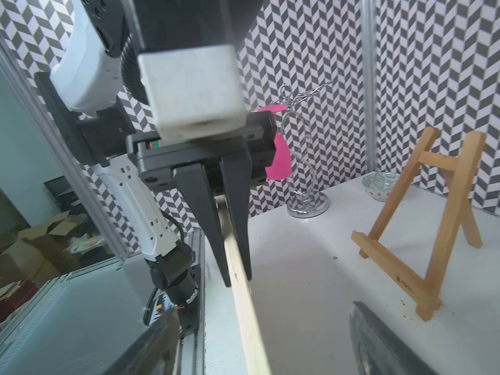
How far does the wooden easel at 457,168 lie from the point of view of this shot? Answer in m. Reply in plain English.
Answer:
Approximately 0.295 m.
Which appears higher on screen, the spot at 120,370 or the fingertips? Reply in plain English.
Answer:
The fingertips are higher in the photo.
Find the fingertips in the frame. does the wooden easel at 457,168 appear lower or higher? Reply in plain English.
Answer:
In the frame, the wooden easel at 457,168 appears higher than the fingertips.
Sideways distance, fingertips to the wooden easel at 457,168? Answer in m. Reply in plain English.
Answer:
Probably 0.296 m to the right.
